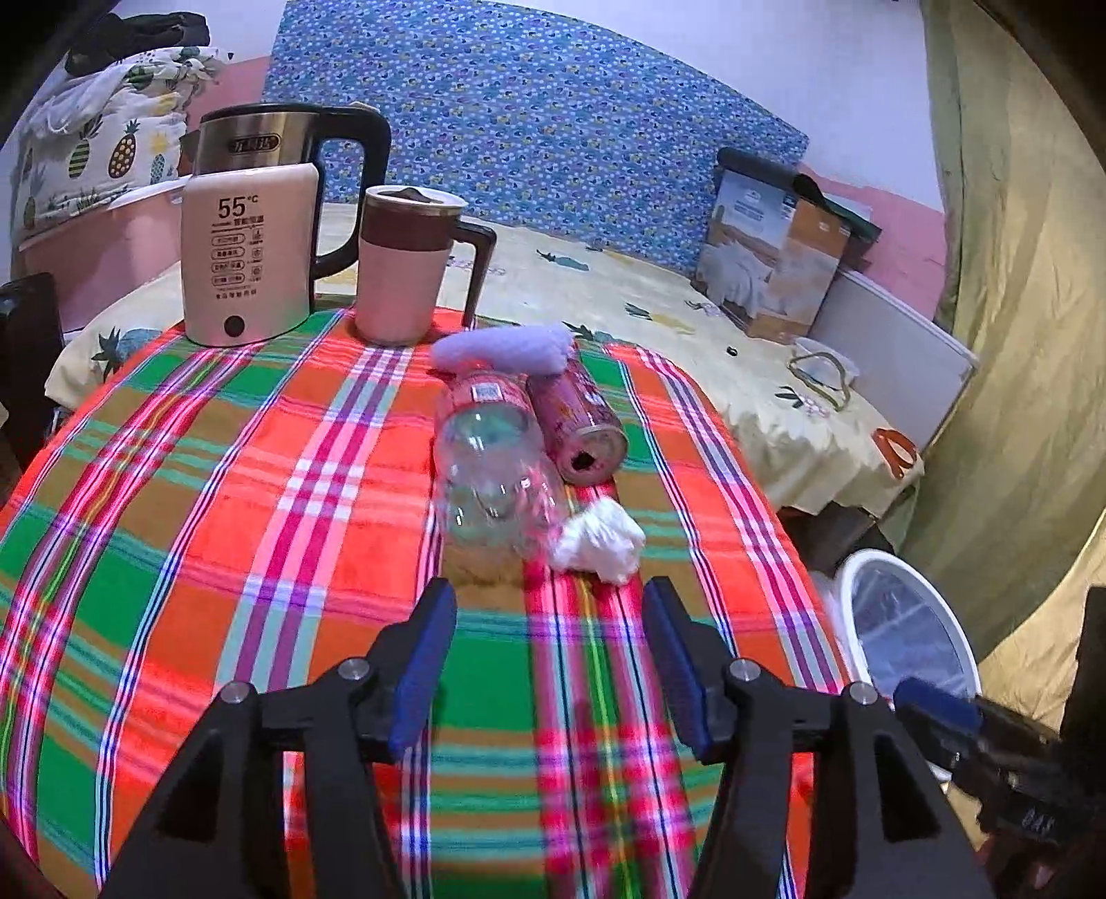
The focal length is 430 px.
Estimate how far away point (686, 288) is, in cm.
132.9
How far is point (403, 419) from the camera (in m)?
0.276
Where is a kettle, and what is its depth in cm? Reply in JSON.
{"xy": [256, 229], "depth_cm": 23.9}
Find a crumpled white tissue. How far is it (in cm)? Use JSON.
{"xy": [602, 540], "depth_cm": 20.1}
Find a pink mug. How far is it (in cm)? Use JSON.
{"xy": [408, 267], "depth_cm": 30.4}
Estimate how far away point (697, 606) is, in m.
0.225
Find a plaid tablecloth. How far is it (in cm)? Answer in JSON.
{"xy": [208, 519], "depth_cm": 17.0}
